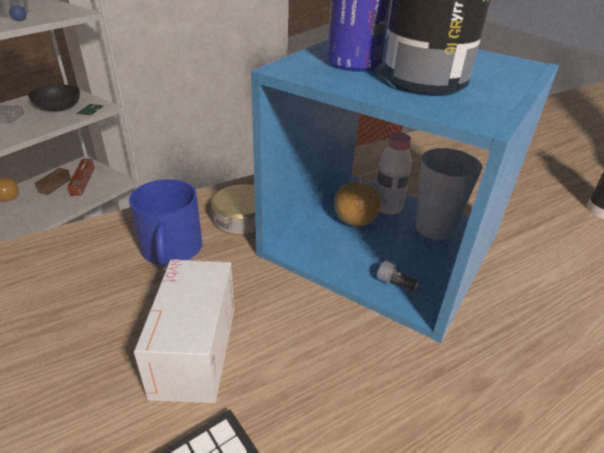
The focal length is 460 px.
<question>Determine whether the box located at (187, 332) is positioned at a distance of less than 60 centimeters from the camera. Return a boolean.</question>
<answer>True</answer>
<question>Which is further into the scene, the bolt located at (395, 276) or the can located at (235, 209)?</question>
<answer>Looks like the can.</answer>
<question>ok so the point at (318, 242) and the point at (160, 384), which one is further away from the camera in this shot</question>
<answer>The point at (318, 242) lies farther out.</answer>
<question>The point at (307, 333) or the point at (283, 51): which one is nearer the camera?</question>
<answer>Looks like the point at (307, 333).</answer>
